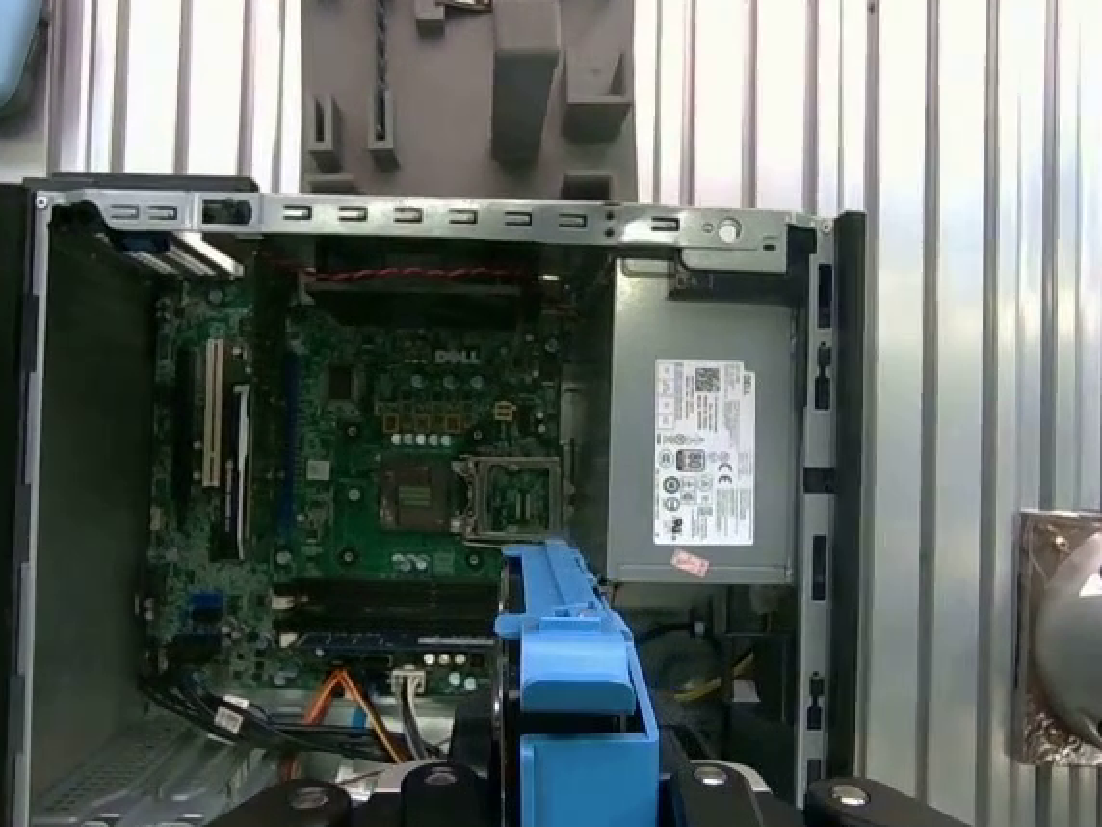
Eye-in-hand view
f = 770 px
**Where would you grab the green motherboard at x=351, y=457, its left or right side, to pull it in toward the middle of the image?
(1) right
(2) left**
(1)

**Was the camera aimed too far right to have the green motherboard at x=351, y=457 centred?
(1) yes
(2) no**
(1)

